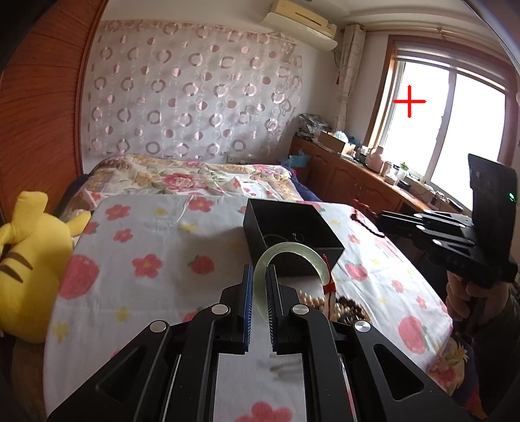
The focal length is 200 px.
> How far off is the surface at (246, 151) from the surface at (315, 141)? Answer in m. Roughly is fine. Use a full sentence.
The distance separating the surface at (315, 141) and the surface at (246, 151) is roughly 0.8 m.
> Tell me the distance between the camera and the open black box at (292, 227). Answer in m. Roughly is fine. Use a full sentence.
The range from the camera to the open black box at (292, 227) is 0.4 m.
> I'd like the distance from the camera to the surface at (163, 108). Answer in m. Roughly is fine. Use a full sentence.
Measured from the camera, the surface at (163, 108) is 1.5 m away.
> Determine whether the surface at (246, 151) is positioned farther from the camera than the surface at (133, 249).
yes
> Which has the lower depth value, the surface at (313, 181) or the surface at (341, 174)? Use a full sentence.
Of the surface at (313, 181) and the surface at (341, 174), the one in front from the camera's view is the surface at (341, 174).
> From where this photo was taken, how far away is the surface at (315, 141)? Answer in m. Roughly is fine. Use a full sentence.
From the viewpoint of this photo, the surface at (315, 141) is 2.0 m away.
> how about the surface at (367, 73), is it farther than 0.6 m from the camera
yes
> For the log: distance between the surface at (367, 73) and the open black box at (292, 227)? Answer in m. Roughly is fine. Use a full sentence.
In the real scene, the surface at (367, 73) and the open black box at (292, 227) are separated by 2.3 m, point to point.
